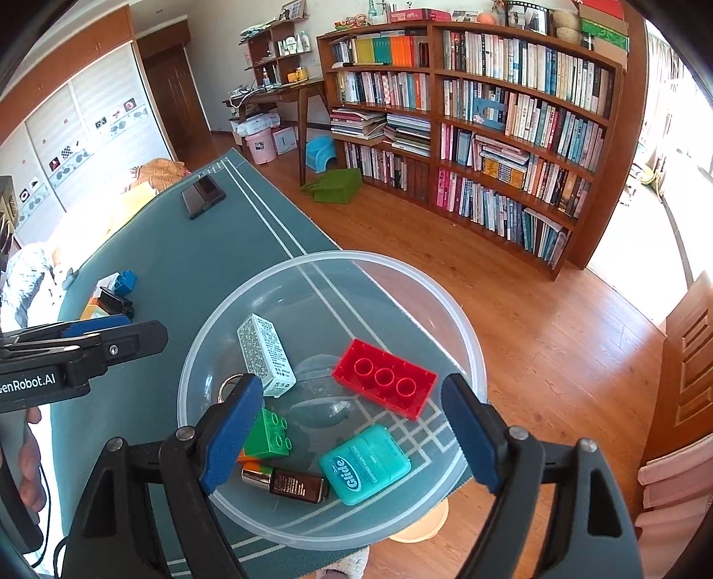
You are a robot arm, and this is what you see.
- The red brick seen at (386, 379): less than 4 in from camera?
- no
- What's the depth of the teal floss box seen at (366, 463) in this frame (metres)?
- 0.147 m
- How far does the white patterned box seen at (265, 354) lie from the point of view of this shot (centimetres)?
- 19.1 cm
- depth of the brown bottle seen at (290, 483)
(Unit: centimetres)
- 14.3 cm
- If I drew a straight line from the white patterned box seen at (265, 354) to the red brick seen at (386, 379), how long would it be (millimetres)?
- 87 mm
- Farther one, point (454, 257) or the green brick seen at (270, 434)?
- point (454, 257)
